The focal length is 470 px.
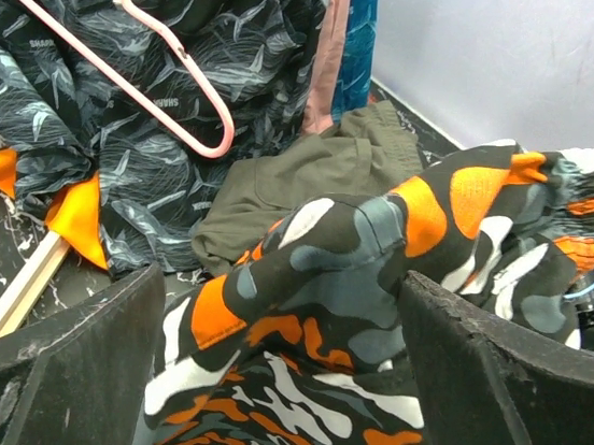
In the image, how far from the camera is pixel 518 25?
2.281 feet

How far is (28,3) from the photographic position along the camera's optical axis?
0.448 m

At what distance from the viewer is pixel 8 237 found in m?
0.509

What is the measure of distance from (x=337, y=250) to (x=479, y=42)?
73.9 centimetres

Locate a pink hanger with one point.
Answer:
(196, 72)

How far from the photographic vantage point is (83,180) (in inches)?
20.18

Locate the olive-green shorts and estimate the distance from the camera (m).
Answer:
[311,172], 0.559 m

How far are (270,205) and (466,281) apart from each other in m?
0.373

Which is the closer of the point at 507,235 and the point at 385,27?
the point at 507,235

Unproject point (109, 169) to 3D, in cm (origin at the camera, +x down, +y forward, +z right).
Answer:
(-6.0, 51.6, -21.1)

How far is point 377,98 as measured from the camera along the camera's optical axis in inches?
33.48

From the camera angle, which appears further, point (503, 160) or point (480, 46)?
point (480, 46)

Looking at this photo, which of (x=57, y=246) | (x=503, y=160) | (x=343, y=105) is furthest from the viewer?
(x=343, y=105)

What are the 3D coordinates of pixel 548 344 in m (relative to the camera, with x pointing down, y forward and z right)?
(0.022, 0.085, 0.046)

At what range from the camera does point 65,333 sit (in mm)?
86

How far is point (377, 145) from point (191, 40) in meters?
0.279

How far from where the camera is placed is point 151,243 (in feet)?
1.741

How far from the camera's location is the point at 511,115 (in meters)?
0.768

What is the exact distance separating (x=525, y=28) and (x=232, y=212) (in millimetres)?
525
